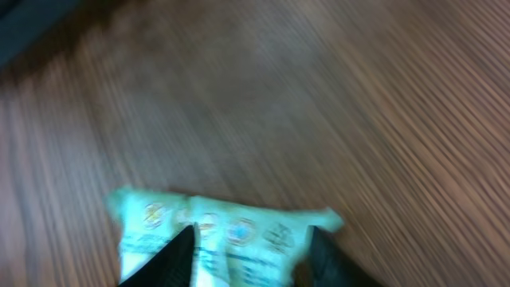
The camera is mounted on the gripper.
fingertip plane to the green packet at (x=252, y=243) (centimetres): 2.3
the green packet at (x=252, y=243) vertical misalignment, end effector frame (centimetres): down by 2.7
